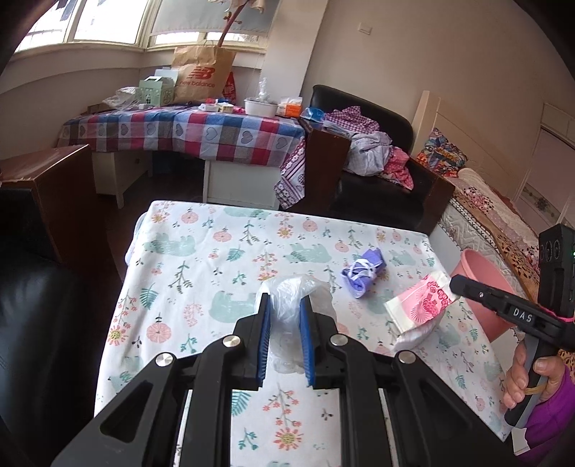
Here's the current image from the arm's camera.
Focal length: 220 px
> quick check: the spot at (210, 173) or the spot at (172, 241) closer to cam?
spot at (172, 241)
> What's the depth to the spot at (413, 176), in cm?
115.7
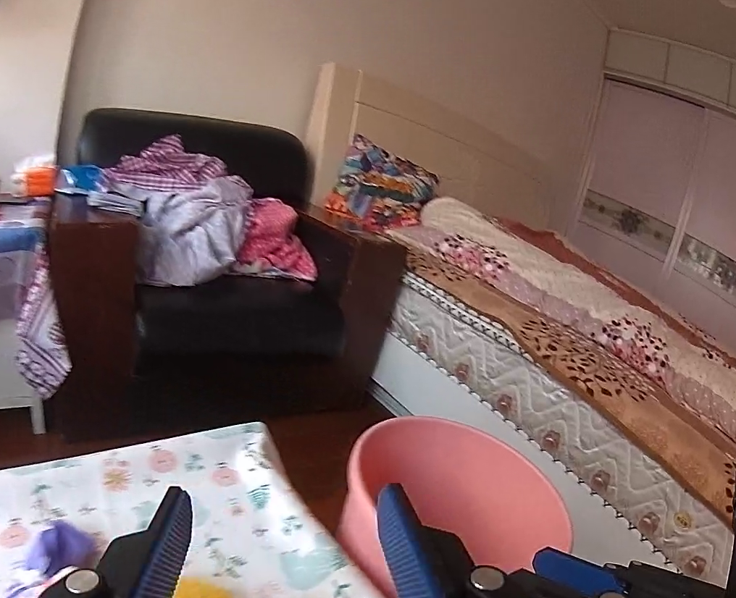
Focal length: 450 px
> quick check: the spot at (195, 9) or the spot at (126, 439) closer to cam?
spot at (126, 439)
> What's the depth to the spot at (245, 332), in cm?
101.9
